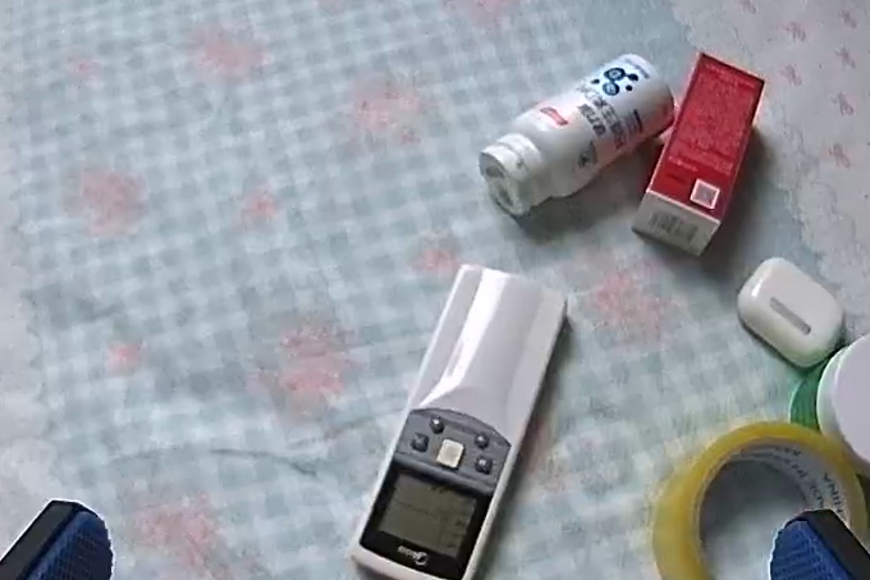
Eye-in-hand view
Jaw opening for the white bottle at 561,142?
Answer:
4.5 centimetres
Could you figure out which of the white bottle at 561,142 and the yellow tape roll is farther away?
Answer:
the white bottle
